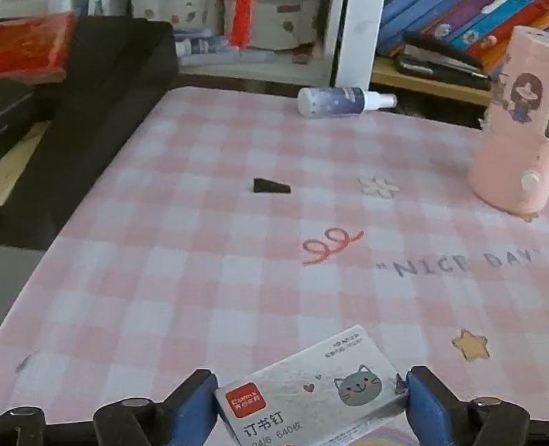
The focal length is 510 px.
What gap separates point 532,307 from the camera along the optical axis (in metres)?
0.339

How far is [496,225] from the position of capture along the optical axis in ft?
1.387

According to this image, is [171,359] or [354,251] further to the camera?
[354,251]

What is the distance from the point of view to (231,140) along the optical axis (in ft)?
1.643

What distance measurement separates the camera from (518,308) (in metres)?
0.337

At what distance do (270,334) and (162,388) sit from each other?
74 millimetres

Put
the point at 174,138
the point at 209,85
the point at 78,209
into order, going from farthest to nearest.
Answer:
the point at 209,85, the point at 174,138, the point at 78,209

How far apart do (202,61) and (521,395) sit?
22.14 inches

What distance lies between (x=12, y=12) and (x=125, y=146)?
0.403 metres

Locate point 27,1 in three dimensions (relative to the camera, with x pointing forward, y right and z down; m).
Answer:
(0.648, -0.371, -0.332)

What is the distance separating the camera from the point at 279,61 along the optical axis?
0.709m

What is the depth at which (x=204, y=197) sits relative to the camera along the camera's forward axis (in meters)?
0.415

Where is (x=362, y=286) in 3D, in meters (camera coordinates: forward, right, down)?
(0.343, 0.059, 0.043)

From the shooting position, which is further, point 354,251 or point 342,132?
point 342,132

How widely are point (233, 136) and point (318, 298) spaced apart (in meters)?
0.234

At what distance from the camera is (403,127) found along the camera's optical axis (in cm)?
56.7

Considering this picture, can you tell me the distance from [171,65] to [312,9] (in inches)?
9.62

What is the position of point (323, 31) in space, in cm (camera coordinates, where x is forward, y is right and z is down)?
(74.2, 7.0, -29.4)

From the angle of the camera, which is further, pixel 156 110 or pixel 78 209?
pixel 156 110

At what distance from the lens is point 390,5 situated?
0.612 metres

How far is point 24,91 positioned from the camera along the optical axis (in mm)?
422

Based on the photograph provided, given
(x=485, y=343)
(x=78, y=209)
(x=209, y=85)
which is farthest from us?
(x=209, y=85)

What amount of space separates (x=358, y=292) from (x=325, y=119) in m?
0.274
